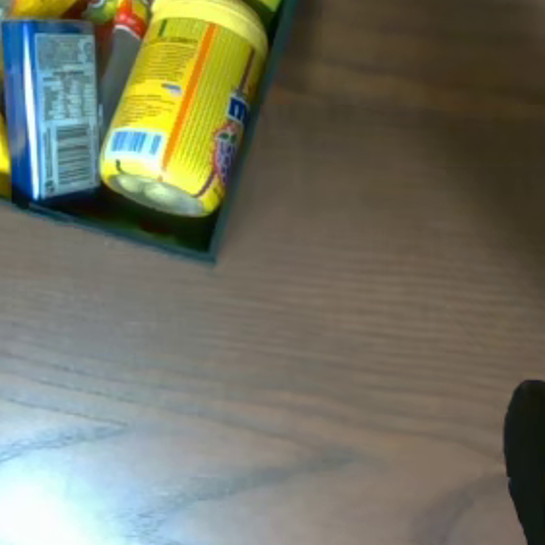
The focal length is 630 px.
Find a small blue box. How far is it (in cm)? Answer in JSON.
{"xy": [49, 43], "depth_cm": 26.2}
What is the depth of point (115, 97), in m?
0.286
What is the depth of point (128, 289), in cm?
32.7
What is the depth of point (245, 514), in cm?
30.9
